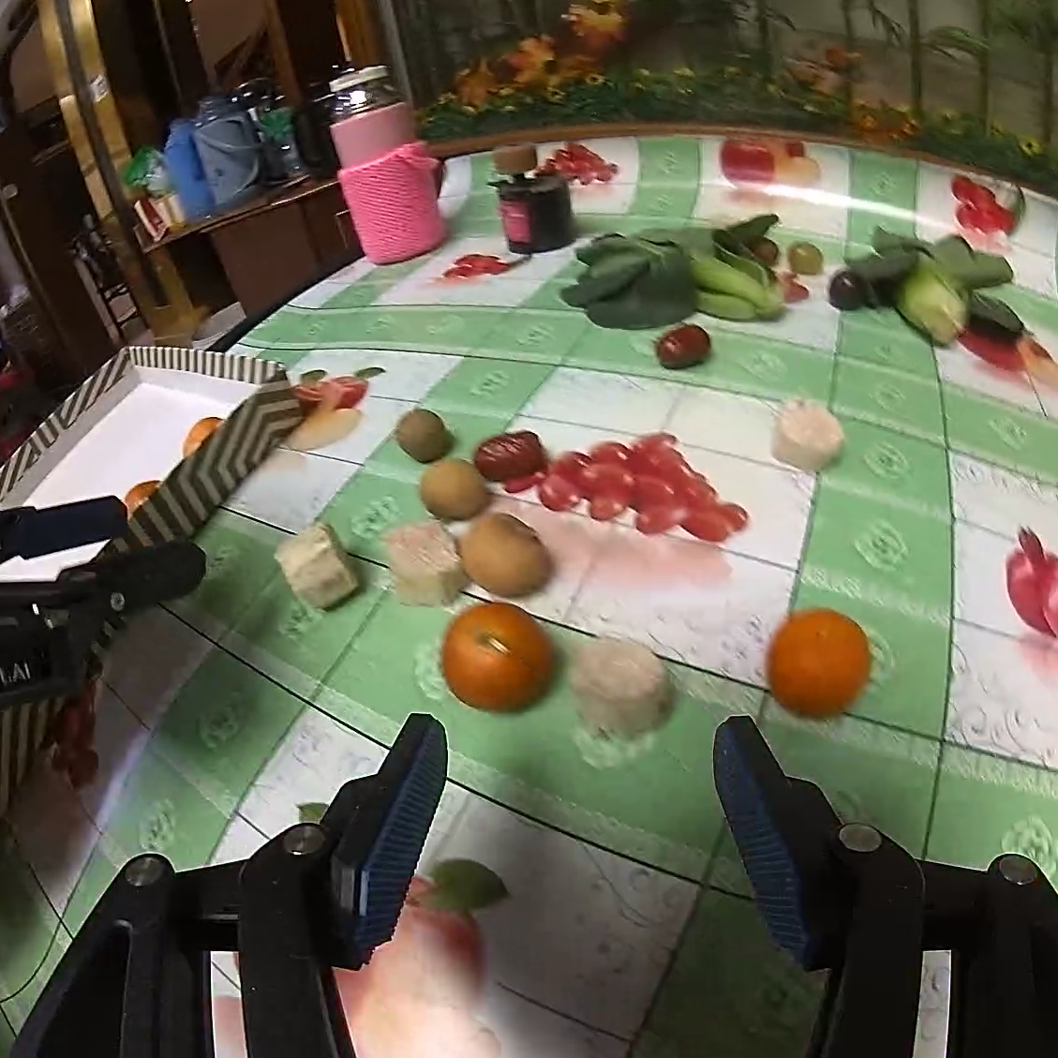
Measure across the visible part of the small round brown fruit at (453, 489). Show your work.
Physical size ≈ 2.4 cm
Endpoints: (427, 510), (477, 472)
Apparent size = √((477 − 427)² + (510 − 472)²) = 63 px
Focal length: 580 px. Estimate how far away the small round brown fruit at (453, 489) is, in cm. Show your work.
Distance = focal length × physical size / apparent size = 580 × 2.4 / 63 = 22.1 cm
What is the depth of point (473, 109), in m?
0.986
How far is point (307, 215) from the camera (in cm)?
111.1
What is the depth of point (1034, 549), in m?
0.177
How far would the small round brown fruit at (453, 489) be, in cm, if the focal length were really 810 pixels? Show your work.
Distance = focal length × physical size / apparent size = 810 × 2.4 / 63 = 30.9 cm
